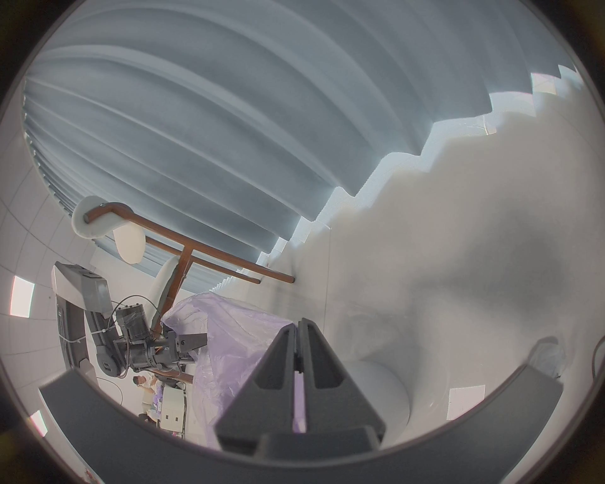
distance camera to the surface at 428,174 (inches)	12
the surface at 364,337 camera depth (inches)	12
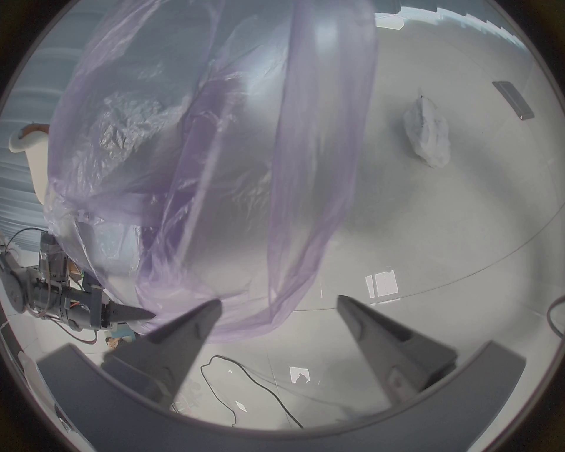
distance camera to the surface at 356,190 (inches)	9
the surface at 413,286 camera depth (inches)	7
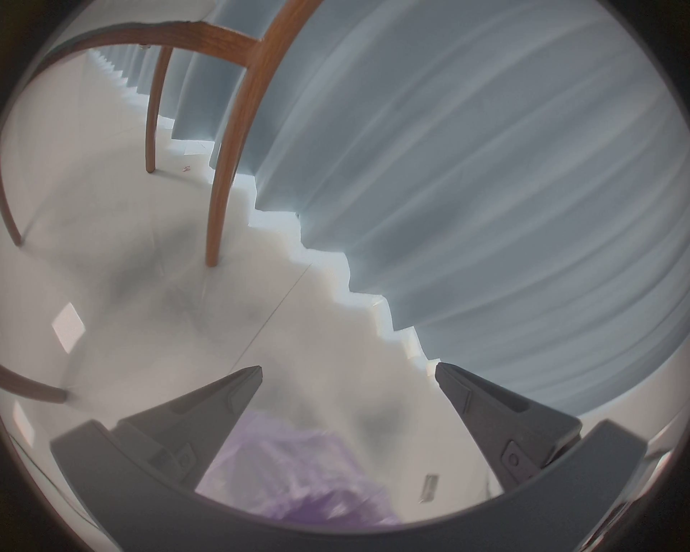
distance camera to the surface at 469,145 (inches)	11
the surface at 279,375 camera depth (inches)	14
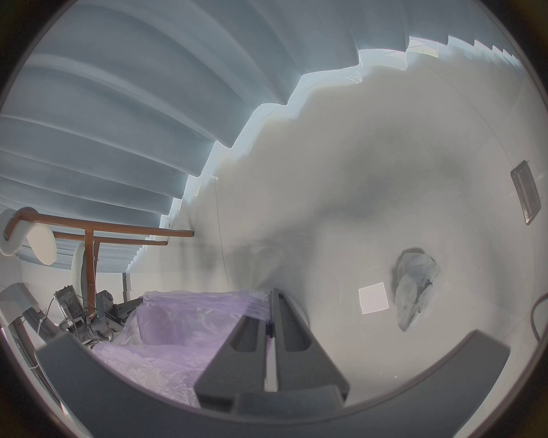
distance camera to the surface at 194,107 (inches)	12
the surface at 152,150 camera depth (inches)	14
